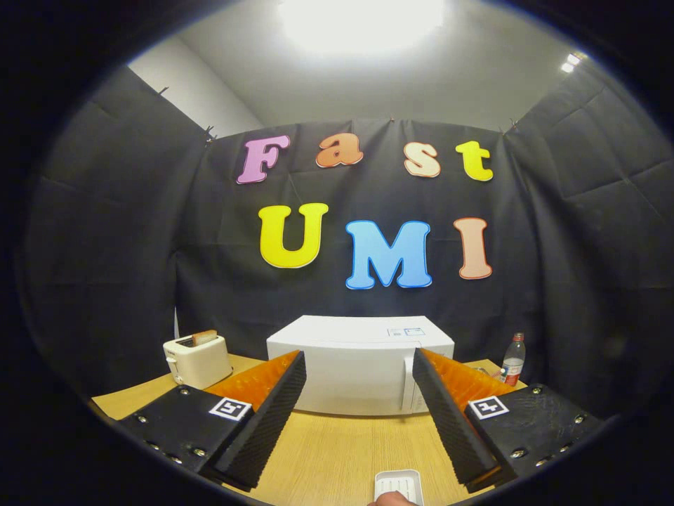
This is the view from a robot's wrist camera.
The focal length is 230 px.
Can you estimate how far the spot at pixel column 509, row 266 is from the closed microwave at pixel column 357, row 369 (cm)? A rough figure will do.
It's about 81 centimetres.
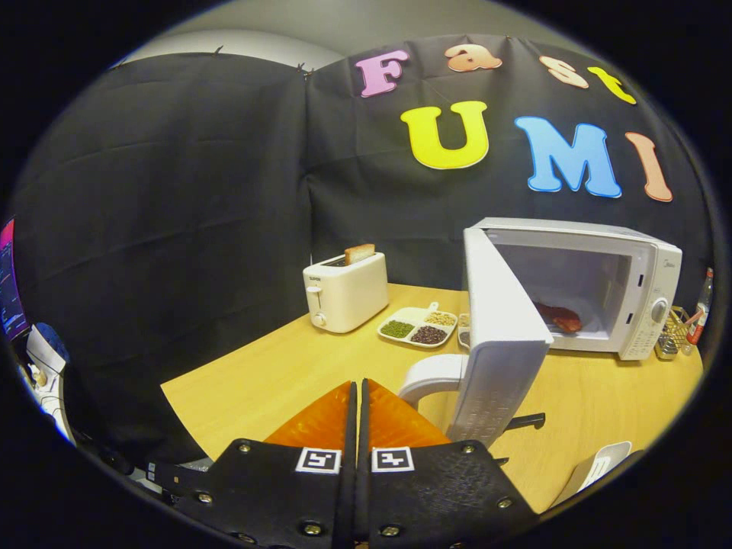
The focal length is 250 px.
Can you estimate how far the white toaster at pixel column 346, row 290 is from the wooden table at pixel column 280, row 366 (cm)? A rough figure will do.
It's about 22 centimetres.
